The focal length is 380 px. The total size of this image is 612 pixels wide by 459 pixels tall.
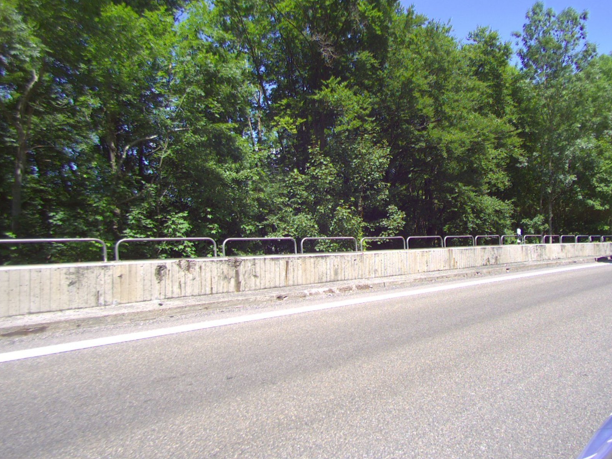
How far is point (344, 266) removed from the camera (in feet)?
32.3

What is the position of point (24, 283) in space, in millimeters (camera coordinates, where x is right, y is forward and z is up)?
(-4233, 5877, -776)

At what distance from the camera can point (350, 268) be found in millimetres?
9993

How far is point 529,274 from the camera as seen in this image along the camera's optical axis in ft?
39.9

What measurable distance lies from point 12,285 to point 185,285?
259 centimetres

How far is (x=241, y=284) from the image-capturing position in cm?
803

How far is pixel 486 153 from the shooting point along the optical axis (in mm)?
24554

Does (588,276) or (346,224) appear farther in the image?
(346,224)

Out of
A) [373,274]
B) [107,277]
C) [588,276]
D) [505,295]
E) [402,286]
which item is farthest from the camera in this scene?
[588,276]

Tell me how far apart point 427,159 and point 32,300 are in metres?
21.2

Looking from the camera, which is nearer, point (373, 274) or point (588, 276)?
point (373, 274)

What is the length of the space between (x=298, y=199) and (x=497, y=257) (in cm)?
888

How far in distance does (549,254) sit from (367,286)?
490 inches

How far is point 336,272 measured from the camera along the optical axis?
31.8 feet

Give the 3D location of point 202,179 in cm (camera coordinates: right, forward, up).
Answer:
(-358, 1340, 166)

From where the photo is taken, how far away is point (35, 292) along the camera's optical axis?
595 cm

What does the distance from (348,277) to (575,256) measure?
14700mm

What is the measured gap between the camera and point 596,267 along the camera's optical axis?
14.6m

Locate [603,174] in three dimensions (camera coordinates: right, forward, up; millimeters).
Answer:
(23634, 29598, 4214)

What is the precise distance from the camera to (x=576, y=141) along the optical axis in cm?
2676

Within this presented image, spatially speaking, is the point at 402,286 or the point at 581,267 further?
the point at 581,267

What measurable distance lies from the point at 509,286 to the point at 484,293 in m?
1.74

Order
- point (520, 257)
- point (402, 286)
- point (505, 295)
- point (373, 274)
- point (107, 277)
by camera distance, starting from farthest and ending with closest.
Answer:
point (520, 257)
point (373, 274)
point (402, 286)
point (505, 295)
point (107, 277)
